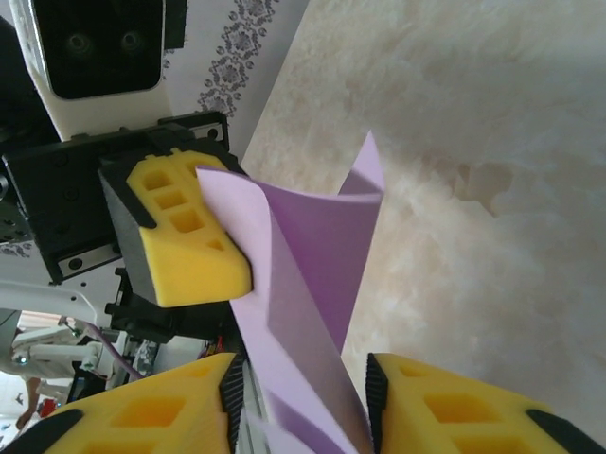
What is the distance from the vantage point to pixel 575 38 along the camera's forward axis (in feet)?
0.612

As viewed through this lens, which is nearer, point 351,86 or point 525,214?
point 525,214

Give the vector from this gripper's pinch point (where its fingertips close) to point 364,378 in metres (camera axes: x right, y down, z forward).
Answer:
(0.041, 0.066, 0.161)

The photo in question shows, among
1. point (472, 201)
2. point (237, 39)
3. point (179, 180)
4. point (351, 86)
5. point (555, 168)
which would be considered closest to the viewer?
point (179, 180)

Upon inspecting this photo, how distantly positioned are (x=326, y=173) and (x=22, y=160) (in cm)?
28.3

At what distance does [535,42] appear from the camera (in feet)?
0.678

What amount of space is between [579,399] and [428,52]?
0.252 meters

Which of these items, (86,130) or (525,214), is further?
(525,214)

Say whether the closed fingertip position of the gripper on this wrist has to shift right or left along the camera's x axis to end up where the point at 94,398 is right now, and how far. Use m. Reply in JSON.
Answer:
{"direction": "left", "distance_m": 0.039}

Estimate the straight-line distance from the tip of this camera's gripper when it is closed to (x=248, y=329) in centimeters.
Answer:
5.5

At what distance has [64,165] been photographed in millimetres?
145

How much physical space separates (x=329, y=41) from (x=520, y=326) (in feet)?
1.402

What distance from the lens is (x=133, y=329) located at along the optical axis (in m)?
0.428

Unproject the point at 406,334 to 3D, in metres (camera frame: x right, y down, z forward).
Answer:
(0.065, 0.065, 0.232)

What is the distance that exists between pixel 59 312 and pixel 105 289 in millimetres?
51

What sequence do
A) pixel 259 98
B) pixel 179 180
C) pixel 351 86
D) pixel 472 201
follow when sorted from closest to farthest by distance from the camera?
pixel 179 180, pixel 472 201, pixel 351 86, pixel 259 98

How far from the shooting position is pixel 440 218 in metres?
0.233

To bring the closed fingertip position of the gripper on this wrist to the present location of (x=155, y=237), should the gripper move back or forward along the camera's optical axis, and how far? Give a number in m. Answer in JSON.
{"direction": "forward", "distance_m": 0.030}

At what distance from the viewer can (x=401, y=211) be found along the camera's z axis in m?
0.267

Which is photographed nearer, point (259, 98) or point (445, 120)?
point (445, 120)

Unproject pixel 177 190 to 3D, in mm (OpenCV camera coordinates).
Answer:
(-47, -15, 140)

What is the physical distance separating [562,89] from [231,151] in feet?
2.028

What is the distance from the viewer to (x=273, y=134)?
22.63 inches

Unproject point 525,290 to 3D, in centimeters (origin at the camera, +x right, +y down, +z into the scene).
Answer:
(10.5, 2.8, 17.5)

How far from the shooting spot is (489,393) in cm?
6.9

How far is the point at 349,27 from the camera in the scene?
1.422ft

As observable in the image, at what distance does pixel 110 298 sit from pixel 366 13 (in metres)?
0.430
